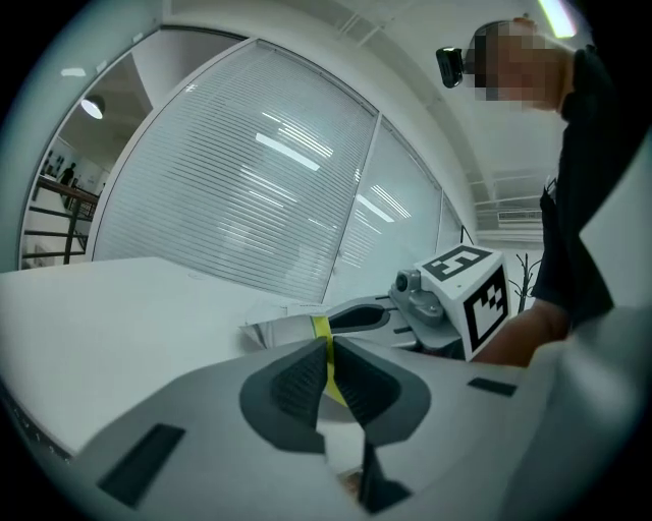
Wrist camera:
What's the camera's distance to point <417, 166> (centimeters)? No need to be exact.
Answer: 114 centimeters
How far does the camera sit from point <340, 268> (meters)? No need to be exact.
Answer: 0.79 meters
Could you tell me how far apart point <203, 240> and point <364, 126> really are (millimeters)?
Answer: 1152 millimeters
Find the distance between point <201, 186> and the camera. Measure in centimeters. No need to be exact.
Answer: 46 centimeters
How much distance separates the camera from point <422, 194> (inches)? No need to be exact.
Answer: 46 inches
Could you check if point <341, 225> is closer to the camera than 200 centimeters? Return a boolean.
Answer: True
